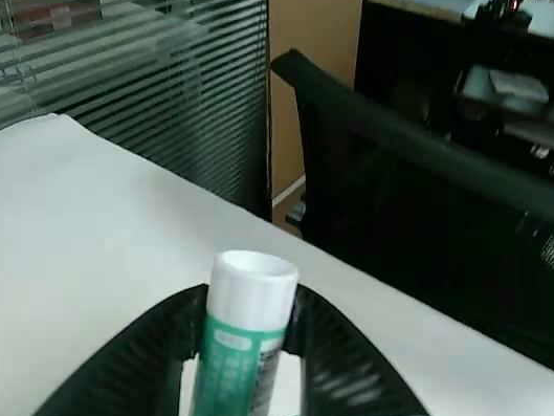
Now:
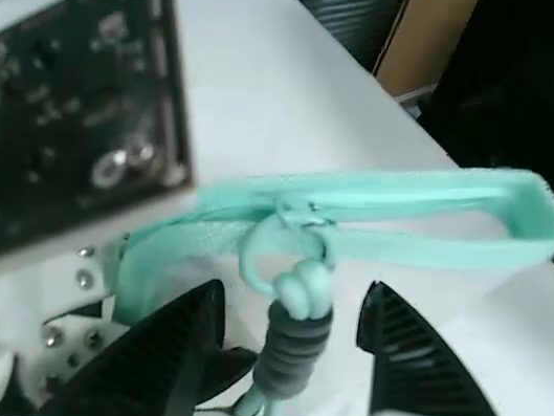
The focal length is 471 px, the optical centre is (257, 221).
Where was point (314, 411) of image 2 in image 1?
out of view
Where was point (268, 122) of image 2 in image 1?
[156, 286]
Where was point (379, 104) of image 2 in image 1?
[250, 226]
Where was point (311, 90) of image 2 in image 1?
[187, 239]
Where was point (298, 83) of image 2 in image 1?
[174, 237]
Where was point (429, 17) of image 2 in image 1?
[286, 108]
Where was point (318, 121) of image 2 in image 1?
[201, 265]
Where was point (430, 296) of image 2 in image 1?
hidden
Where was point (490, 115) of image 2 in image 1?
[344, 198]
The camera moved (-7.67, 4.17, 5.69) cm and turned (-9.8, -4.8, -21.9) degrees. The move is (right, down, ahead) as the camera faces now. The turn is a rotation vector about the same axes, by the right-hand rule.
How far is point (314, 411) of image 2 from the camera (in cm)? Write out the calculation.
Same point in image 1: out of view, so can't triangulate
Depth by eye ≈ 30.4 cm
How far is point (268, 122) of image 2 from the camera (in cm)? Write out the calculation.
Same point in image 1: (156, 286)
Lens distortion: small
Corrected for the turn = (156, 286) rotated by (9.8, 4.8, 21.9) degrees = (195, 172)
Disparity in x = 195 - 268 = -73 px
Pixels from centre = 195 - 257 = -62 px
Depth = (focal length × move right - pixels from centre × move ahead) / disparity = (471 × (-7.67) - (-62) × 5.69) / (-73) = (-3612.57 - (-352.78)) / (-73) = -3259.79 / (-73) = 44.7 cm
